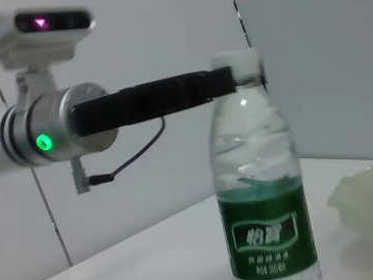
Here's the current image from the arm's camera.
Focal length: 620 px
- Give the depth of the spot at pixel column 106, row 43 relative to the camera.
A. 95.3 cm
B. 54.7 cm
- A
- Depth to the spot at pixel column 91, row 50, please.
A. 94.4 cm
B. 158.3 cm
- A
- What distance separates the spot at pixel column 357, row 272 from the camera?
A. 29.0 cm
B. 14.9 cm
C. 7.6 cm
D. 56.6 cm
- D
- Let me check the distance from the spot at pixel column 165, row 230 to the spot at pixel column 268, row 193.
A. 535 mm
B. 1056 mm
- A
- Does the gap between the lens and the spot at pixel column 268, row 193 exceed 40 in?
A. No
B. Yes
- A
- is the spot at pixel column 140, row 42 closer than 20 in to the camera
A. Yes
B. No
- B
